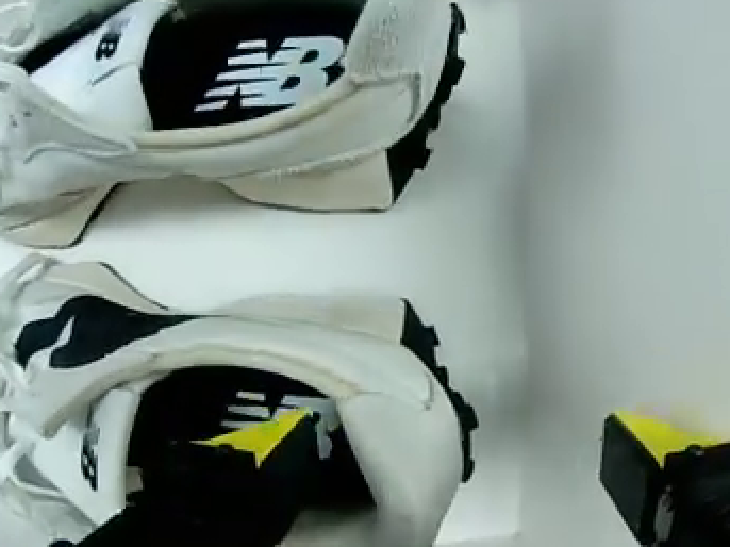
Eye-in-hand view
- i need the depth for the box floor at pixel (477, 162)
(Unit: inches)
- Roughly 7.8in
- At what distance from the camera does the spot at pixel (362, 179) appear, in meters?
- Roughly 0.179m
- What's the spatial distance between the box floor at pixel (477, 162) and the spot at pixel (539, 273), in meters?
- Roughly 0.058m
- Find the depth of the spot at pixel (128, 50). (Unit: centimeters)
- Roughly 11.3cm
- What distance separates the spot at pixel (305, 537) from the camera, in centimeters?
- Roughly 11.8cm
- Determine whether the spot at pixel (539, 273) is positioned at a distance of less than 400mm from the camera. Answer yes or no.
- Yes
